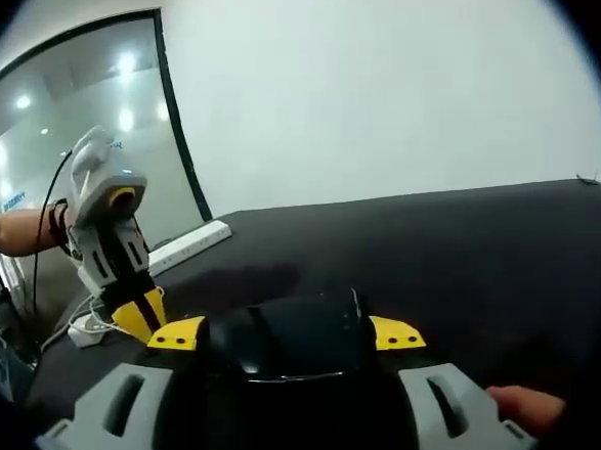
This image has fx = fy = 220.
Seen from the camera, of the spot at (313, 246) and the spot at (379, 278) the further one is the spot at (313, 246).
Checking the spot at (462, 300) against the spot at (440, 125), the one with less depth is the spot at (462, 300).
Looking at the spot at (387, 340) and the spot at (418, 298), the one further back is the spot at (418, 298).
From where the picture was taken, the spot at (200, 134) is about 0.818 m away.
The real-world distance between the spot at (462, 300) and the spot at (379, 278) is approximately 0.071 m.
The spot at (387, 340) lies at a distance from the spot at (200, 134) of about 0.988 m.
